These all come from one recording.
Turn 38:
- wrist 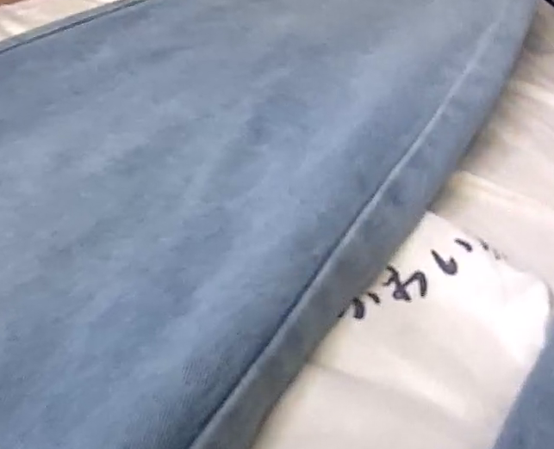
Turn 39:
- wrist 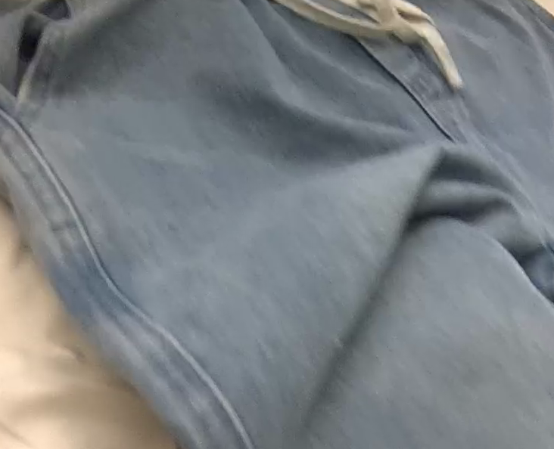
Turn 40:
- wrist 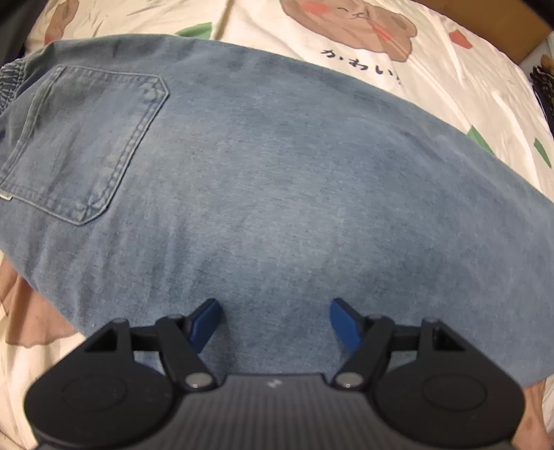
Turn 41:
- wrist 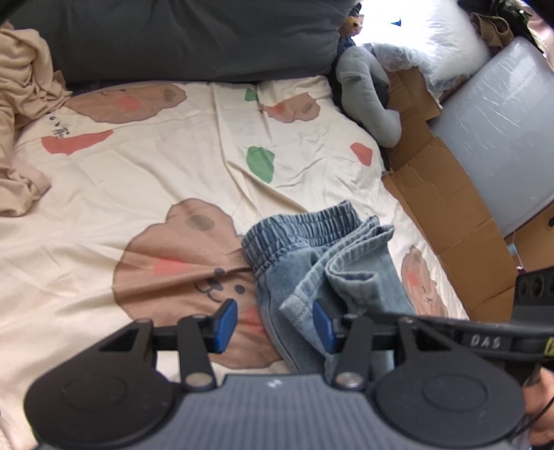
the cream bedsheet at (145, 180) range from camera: 249mm
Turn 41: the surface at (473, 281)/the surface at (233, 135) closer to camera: The surface at (233, 135)
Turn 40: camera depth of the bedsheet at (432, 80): 218mm
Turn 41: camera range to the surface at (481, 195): 512mm
